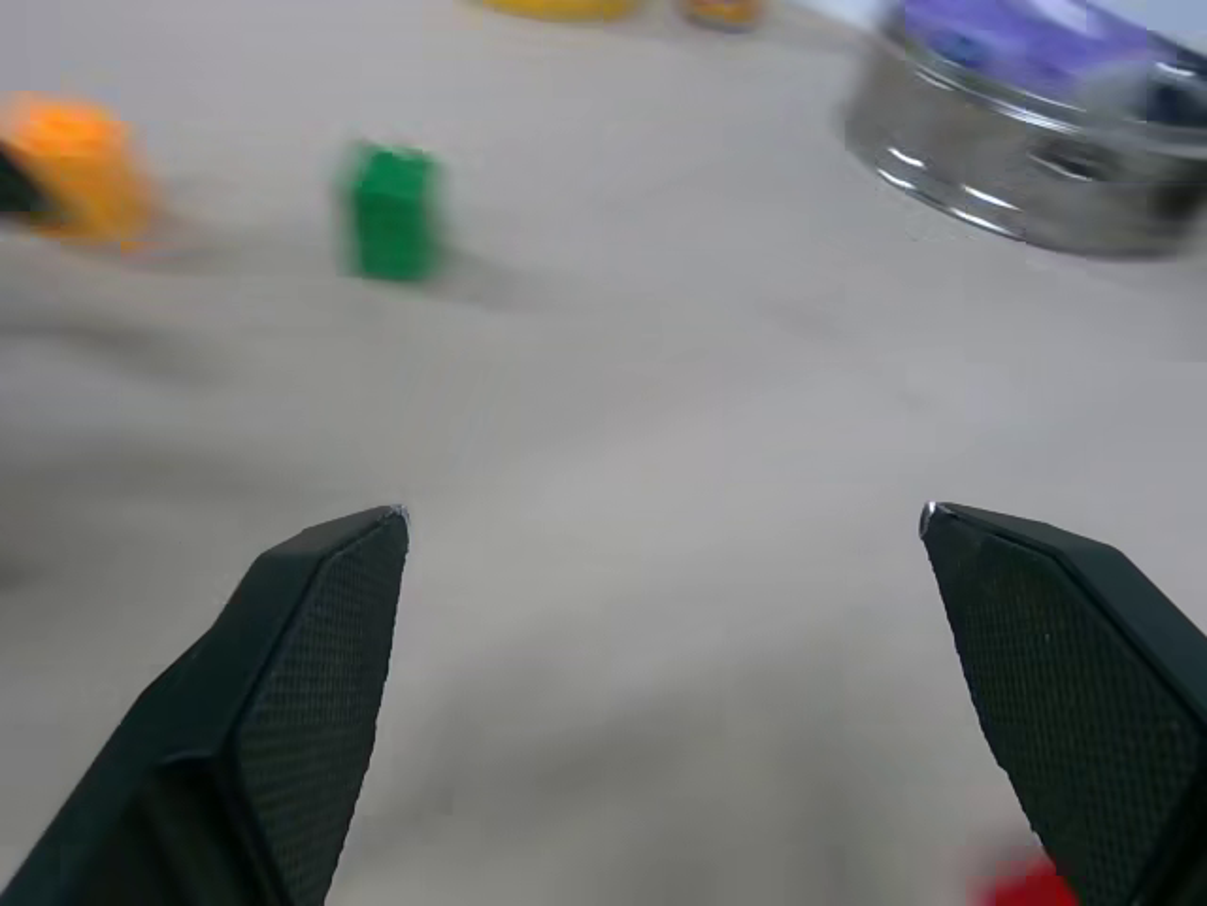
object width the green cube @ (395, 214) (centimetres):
3.0
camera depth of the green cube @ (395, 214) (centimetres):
25.9
